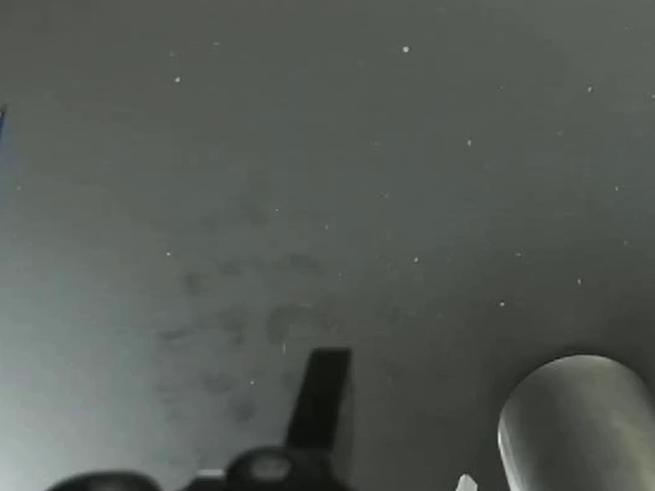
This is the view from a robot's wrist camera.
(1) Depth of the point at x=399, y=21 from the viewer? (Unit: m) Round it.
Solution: Looks like 0.48 meters.
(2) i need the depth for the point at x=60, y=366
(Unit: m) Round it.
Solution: Depth: 0.54 meters.
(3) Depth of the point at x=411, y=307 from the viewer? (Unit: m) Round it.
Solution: Close to 0.51 meters.
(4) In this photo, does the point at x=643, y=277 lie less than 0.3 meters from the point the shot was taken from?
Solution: no
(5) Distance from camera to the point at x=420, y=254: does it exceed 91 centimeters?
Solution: no
